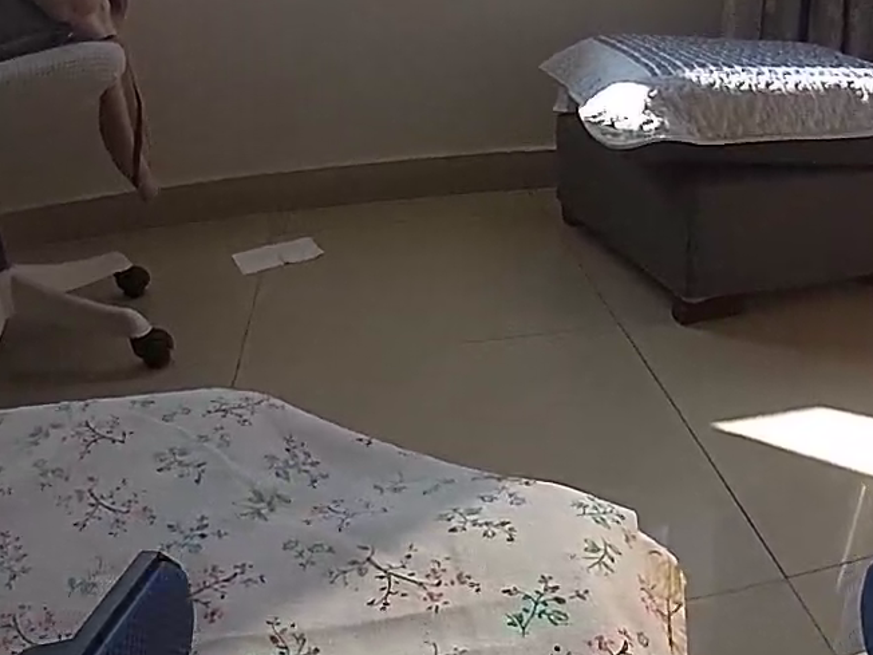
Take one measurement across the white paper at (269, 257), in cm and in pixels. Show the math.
Physical size: about 17.2 cm
Edges: (235, 266), (318, 245)
Size in pixels = sqrt((318 - 235)^2 + (266 - 245)^2) = 86 px
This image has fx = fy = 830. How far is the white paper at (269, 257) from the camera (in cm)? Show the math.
Depth = focal length * physical size / size in pixels = 830 * 17.2 / 86 = 166.0 cm
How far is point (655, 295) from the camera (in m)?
1.361
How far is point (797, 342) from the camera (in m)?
1.206
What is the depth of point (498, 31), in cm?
177.8
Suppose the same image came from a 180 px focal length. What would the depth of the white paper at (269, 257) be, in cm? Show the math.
Depth = focal length * physical size / size in pixels = 180 * 17.2 / 86 = 36.0 cm
